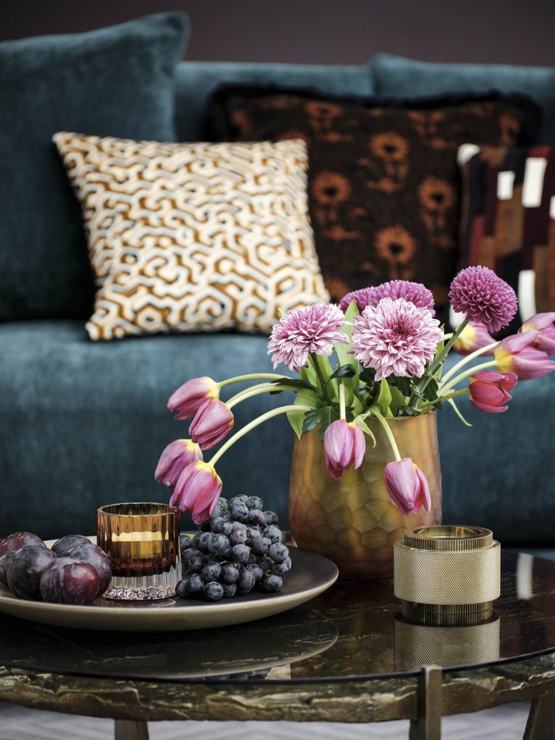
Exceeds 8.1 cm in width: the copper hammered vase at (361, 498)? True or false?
true
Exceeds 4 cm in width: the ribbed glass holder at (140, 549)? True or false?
true
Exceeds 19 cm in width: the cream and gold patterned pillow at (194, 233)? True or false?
true
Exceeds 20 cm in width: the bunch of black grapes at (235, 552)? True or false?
false
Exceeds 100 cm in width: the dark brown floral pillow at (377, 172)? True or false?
false
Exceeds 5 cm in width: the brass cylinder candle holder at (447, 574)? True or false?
true
